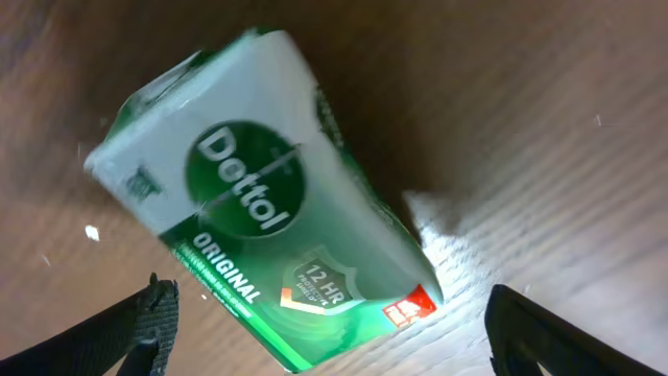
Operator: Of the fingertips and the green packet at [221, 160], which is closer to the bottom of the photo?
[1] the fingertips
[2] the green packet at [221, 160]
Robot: 1
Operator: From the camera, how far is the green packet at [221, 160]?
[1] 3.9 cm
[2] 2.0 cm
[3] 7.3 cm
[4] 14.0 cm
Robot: 3
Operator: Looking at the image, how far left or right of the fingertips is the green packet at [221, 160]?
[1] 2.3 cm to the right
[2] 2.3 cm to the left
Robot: 2
